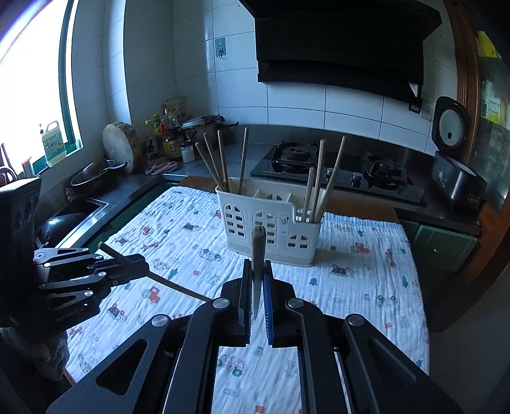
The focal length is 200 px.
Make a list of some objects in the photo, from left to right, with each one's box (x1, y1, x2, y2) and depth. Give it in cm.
- white patterned cloth: [67, 187, 429, 414], 35.8 cm
- metal cooking pot: [71, 159, 128, 195], 69.9 cm
- round wooden cutting board: [102, 122, 143, 173], 77.0 cm
- pink cloth: [145, 158, 178, 175], 86.3 cm
- metal cooking pot: [181, 115, 239, 142], 100.7 cm
- white plastic utensil holder: [216, 178, 322, 266], 31.4 cm
- black gas stove: [250, 143, 424, 204], 74.9 cm

